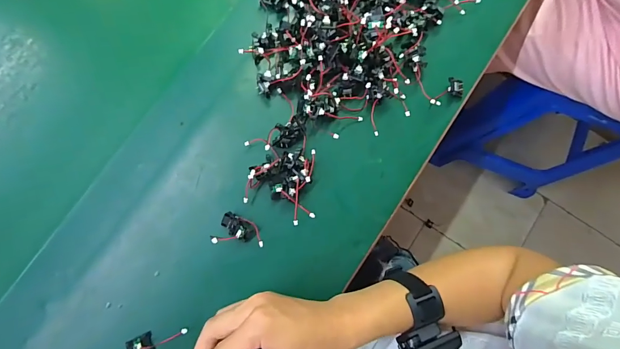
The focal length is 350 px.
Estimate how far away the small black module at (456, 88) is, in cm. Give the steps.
Endpoints: (454, 77), (454, 96)
Actual span ≈ 2.3 cm
Span in pixels = 96 − 77 = 19 px
Depth = focal length × actual span ÷ span in pixels = 350 × 2.3 ÷ 19 = 42.4 cm
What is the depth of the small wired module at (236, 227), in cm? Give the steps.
Endpoints: (210, 238), (263, 242)
Actual span ≈ 5.9 cm
Span in pixels = √((263 − 210)² + (242 − 238)²) = 53 px
Depth = focal length × actual span ÷ span in pixels = 350 × 5.9 ÷ 53 = 39.0 cm
